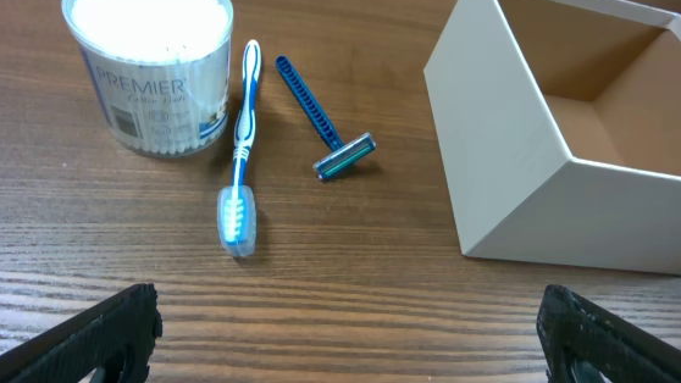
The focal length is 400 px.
If you sort the white-and-blue toothbrush located at [234, 198] and the blue razor located at [348, 151] by x ascending, which is at index 0, the white-and-blue toothbrush located at [234, 198] or the blue razor located at [348, 151]? -> the white-and-blue toothbrush
Which direction, left or right in the image, do you nudge the blue razor located at [348, 151] to move it nearer the white-and-blue toothbrush located at [234, 198]? -> left
